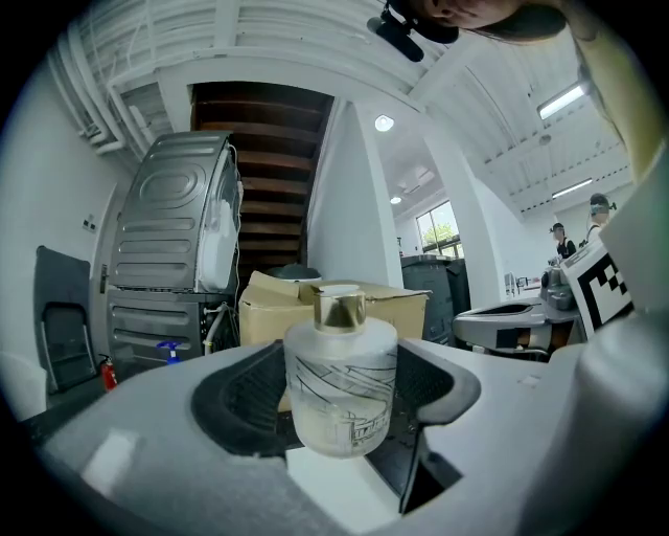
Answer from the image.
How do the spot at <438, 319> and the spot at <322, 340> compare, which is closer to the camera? The spot at <322, 340>
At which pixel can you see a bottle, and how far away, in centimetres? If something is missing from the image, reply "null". <342, 382>, 8.0 centimeters
